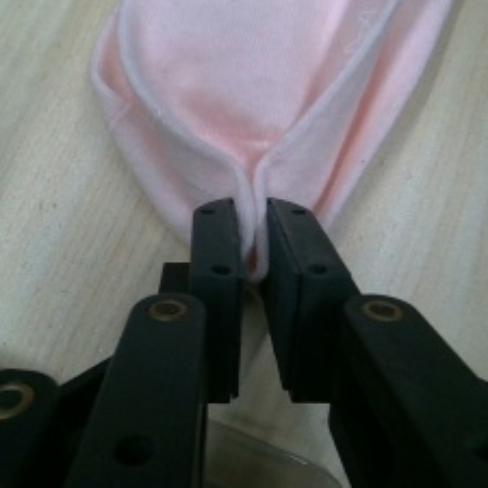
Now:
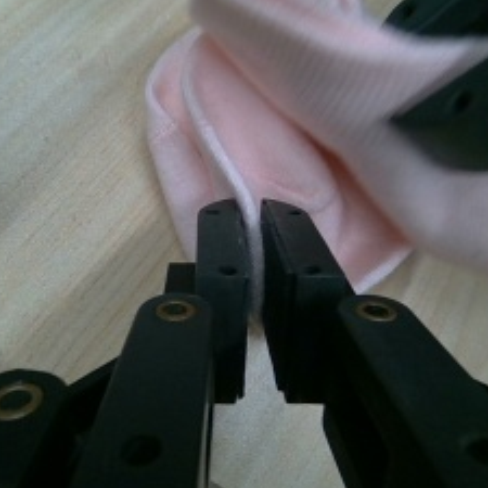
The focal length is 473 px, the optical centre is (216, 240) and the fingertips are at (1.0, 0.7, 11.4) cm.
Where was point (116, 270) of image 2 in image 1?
[89, 243]
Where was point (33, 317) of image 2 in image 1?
[25, 305]
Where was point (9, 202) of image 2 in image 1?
out of view
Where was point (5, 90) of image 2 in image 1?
out of view
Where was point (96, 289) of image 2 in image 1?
[75, 266]
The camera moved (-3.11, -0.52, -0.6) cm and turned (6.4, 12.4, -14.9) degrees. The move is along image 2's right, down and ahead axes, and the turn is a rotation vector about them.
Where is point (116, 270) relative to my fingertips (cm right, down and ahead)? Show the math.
Same point in image 1: (89, 243)
Lens distortion: small
Without the rotation = (89, 243) rotated by (-6.4, -12.4, 14.9) degrees = (-32, 248)
Parallax in x = -32 - 116 = -148 px
Pixels from centre = -32 - 216 = -248 px
Depth = (focal length · move right - pixels from centre · move ahead) / parallax = (473 · (-3.11) - (-248) · (-0.6)) / (-148) = (-1471.03 - 148.8) / (-148) = -1619.83 / (-148) = 10.9 cm
Right of the camera = (x - centre x) · depth / focal length = (116 - 216) · 10.9 / 473 = -2.3 cm
Down from the camera = (y - centre y) · depth / focal length = (270 - 240) · 10.9 / 473 = 0.7 cm
From the fingertips = (right, down, depth) - fingertips = (-2.3, 0.7, 10.9) - (1.0, 0.7, 11.4) = (-3.3, 0.0, -0.5) cm
Would closing now pinch that exact spot? maybe
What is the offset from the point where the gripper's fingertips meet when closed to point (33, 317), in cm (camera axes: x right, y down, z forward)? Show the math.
Same point in image 1: (25, 305)
Lens distortion: small
Without the rotation = (25, 305) rotated by (-6.4, -12.4, 14.9) degrees = (-131, 297)
Parallax in x = -131 - 33 = -164 px
Pixels from centre = -131 - 216 = -347 px
Depth = (focal length · move right - pixels from centre · move ahead) / parallax = (473 · (-3.11) - (-347) · (-0.6)) / (-164) = (-1471.03 - 208.2) / (-164) = -1679.23 / (-164) = 10.2 cm
Right of the camera = (x - centre x) · depth / focal length = (33 - 216) · 10.2 / 473 = -3.9 cm
Down from the camera = (y - centre y) · depth / focal length = (317 - 240) · 10.2 / 473 = 1.7 cm
From the fingertips = (right, down, depth) - fingertips = (-3.9, 1.7, 10.2) - (1.0, 0.7, 11.4) = (-4.9, 1.0, -1.2) cm
Would closing now pinch that exact spot? maybe
